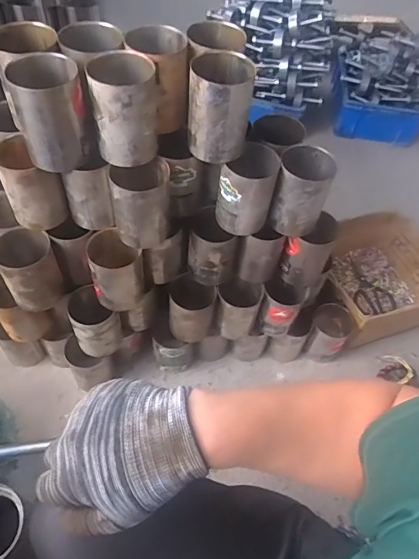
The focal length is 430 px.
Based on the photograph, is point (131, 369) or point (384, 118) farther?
point (384, 118)

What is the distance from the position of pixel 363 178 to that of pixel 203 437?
1592 mm

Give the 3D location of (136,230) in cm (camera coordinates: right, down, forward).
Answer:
(-11.7, -8.0, 69.9)

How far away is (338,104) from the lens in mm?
1591

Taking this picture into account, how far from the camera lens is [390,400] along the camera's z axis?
16.56 inches

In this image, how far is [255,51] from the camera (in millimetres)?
1370

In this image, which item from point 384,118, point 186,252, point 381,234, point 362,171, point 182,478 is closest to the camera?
point 182,478

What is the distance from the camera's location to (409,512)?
0.26m

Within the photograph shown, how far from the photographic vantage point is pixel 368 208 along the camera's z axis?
176.1cm

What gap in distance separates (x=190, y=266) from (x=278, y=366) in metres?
0.37

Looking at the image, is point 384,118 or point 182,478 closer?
point 182,478

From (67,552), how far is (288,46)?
136.0 cm

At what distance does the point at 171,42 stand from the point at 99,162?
0.712ft

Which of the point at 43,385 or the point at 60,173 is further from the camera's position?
the point at 43,385

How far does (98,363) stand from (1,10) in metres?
0.88

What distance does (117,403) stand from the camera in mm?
342

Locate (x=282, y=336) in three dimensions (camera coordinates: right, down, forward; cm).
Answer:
(16.0, 12.5, 95.6)

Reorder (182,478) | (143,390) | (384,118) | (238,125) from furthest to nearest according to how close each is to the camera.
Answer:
1. (384,118)
2. (238,125)
3. (143,390)
4. (182,478)

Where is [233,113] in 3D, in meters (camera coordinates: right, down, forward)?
(0.034, -0.240, 0.630)

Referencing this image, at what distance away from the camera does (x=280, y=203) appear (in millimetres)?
735

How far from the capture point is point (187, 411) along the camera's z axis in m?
0.33

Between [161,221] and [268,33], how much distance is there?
89.9 cm

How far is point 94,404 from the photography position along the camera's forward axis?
34.2 cm
